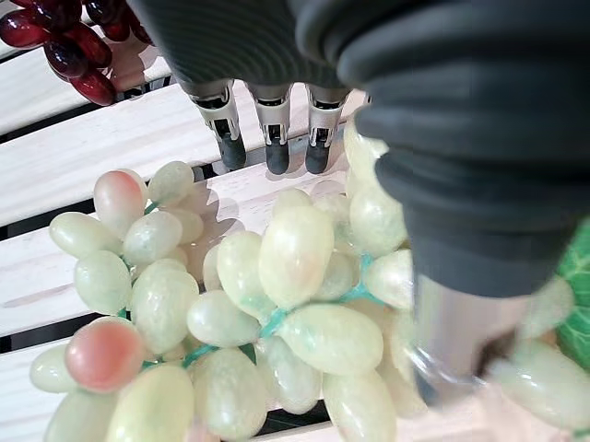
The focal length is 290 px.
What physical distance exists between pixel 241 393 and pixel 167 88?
0.202 meters

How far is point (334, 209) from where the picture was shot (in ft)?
0.396

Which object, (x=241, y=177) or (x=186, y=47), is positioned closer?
(x=186, y=47)

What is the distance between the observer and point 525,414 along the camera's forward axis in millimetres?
132

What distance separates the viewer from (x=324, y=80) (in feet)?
0.266

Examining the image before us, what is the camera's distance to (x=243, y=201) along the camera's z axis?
0.186 m

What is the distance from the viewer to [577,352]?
99mm

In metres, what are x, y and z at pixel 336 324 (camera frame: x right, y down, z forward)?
(0.012, 0.030, 0.101)

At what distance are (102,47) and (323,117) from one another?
6.90 inches

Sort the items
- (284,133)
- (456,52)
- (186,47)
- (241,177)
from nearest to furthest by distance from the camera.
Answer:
(456,52) < (186,47) < (284,133) < (241,177)

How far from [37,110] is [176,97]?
11.2 centimetres

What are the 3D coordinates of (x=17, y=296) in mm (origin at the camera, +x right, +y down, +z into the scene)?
(-192, 39, 193)

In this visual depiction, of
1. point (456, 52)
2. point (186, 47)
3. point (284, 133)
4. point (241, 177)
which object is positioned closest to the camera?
point (456, 52)

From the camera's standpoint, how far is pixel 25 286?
0.193 metres

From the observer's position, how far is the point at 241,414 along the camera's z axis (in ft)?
0.378

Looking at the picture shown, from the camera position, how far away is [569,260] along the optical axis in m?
0.095

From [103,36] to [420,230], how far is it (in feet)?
0.889

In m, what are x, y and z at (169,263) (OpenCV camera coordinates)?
(-0.067, 0.012, 0.145)

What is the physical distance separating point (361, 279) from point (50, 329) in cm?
21.2

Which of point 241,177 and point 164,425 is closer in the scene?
point 164,425

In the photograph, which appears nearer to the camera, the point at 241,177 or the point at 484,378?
the point at 484,378

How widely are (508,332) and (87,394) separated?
0.149 metres

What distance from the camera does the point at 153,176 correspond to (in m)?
0.194
